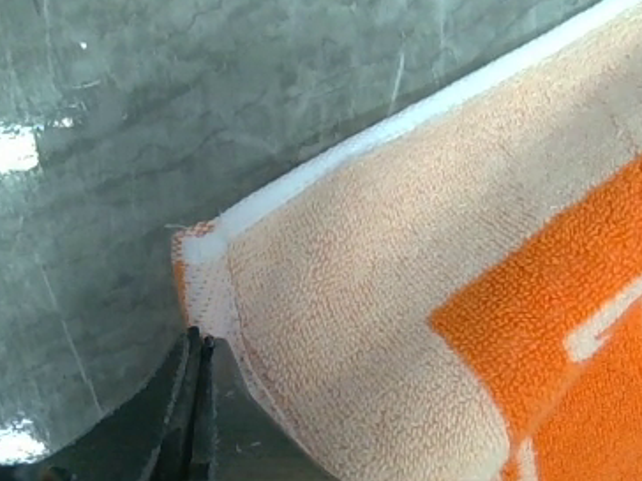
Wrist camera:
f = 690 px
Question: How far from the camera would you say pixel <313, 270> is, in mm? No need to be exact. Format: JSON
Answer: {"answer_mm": 180}

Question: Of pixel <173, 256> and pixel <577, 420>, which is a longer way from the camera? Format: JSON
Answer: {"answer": "pixel <577, 420>"}

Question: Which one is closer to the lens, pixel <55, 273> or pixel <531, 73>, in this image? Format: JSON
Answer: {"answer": "pixel <55, 273>"}

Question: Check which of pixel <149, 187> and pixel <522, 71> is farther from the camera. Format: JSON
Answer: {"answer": "pixel <522, 71>"}

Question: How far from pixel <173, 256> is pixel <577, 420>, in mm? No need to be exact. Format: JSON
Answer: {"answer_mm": 131}

